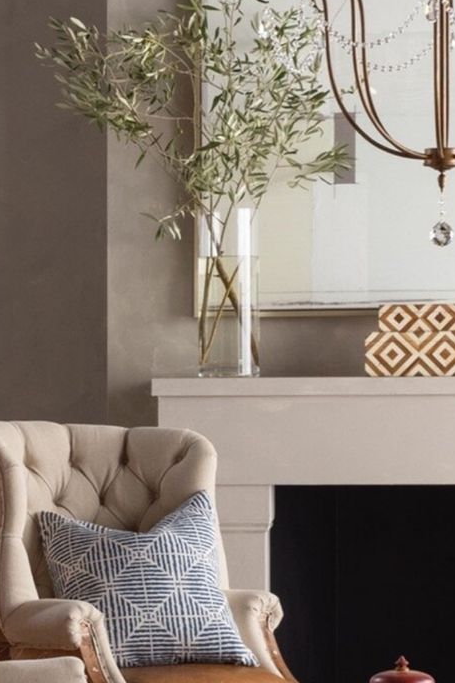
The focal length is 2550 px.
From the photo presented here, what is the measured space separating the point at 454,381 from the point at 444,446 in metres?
0.19

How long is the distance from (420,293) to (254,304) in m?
0.56

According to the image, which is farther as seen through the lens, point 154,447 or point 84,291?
point 84,291

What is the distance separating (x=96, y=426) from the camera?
22.3 feet

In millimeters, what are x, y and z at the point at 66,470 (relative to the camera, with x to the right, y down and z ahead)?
(-423, 339, 6699)

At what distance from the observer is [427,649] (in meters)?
7.93

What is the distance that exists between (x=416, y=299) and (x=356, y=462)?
613mm

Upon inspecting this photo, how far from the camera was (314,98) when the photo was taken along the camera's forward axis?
727 cm

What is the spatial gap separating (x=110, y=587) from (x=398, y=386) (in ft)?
4.80

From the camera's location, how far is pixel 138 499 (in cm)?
675

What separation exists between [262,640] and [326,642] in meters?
1.68

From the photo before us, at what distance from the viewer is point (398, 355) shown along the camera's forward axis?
285 inches

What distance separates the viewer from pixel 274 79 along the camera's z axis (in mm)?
7214

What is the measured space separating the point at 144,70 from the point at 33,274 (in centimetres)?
132

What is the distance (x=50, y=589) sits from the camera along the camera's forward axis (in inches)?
249

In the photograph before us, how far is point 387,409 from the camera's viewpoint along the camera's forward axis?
7171mm

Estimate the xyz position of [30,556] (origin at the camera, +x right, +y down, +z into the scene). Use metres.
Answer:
(-0.49, 0.53, 6.34)

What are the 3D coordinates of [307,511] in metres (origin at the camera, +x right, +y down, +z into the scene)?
(0.25, 0.53, 7.90)

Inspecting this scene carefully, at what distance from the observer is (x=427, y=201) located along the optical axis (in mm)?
7558

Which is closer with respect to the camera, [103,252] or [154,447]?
[154,447]
